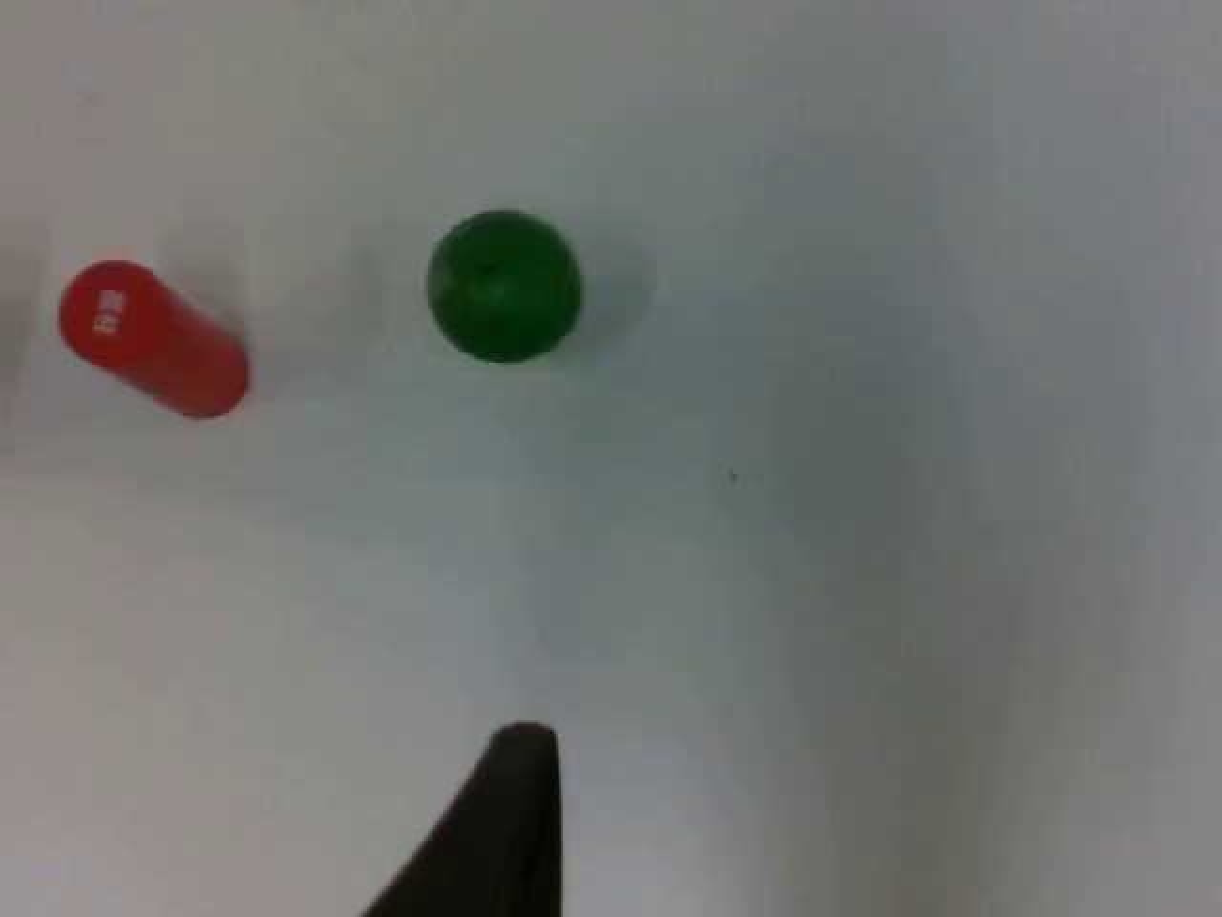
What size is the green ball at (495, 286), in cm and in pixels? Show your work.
True size ≈ 4.2 cm
Endpoints: (428, 286), (581, 286)
Apparent size = 581 - 428 = 153 px
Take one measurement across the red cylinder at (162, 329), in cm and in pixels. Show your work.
True size ≈ 2.6 cm
Endpoints: (132, 384), (179, 299)
Apparent size = √((179 - 132)² + (384 - 299)²) = 97 px
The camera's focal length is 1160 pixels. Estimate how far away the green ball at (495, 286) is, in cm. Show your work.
Depth = focal length · true size / apparent size = 1160 · 4.2 / 153 = 31.8 cm
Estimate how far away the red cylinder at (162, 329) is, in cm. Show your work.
Depth = focal length · true size / apparent size = 1160 · 2.6 / 97 = 31.1 cm
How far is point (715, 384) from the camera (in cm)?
34.5
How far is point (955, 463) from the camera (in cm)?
33.6
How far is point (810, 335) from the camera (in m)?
0.34
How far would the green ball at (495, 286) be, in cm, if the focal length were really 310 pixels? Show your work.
Depth = focal length · true size / apparent size = 310 · 4.2 / 153 = 8.5 cm
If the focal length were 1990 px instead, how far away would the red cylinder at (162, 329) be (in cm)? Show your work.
Depth = focal length · true size / apparent size = 1990 · 2.6 / 97 = 53.3 cm
